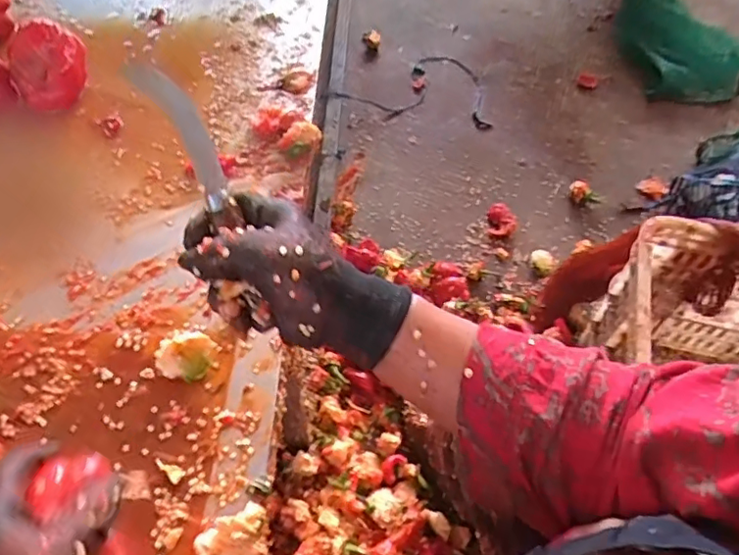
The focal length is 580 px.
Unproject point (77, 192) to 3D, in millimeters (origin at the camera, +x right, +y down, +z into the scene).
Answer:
(-299, -87, 592)

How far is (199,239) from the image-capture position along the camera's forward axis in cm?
35.4

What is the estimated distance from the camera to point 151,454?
448mm

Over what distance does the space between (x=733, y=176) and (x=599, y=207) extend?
0.742ft

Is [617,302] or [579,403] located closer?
[579,403]

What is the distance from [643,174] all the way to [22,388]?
1.147 m

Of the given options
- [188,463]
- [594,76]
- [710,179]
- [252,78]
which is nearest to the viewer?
[188,463]

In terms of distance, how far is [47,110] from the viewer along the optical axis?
0.642 meters

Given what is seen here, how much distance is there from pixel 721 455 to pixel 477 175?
3.034 ft

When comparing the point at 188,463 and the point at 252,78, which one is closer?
the point at 188,463

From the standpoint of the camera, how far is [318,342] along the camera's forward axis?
362 mm

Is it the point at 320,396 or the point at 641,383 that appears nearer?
the point at 641,383

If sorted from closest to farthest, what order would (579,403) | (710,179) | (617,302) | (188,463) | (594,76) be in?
(579,403) → (188,463) → (617,302) → (710,179) → (594,76)

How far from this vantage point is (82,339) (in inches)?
19.75

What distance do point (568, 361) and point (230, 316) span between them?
208 mm

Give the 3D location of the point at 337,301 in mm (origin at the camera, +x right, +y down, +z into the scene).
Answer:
(-19, 14, 340)

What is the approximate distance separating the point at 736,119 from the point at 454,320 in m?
1.185

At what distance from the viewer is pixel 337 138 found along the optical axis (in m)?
1.150

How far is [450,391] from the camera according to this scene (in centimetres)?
35.2

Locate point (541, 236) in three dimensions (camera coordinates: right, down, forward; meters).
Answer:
(0.326, -0.077, 1.091)

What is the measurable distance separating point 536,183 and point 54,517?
103.8cm

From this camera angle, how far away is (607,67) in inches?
49.99

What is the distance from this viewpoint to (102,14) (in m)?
0.765
